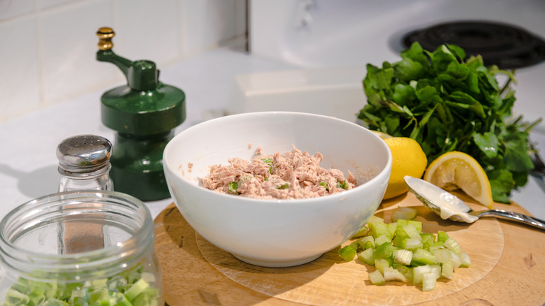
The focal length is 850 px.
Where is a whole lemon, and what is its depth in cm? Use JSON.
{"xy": [404, 164], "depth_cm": 71.4}
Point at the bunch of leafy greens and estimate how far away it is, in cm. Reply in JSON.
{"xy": [451, 111], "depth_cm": 75.2}
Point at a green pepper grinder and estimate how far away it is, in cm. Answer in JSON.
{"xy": [138, 124], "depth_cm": 71.6}
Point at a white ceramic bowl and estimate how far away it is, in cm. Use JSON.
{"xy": [276, 216], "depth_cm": 57.1}
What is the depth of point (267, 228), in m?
0.577
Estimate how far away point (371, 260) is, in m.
0.628
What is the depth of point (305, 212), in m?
0.572
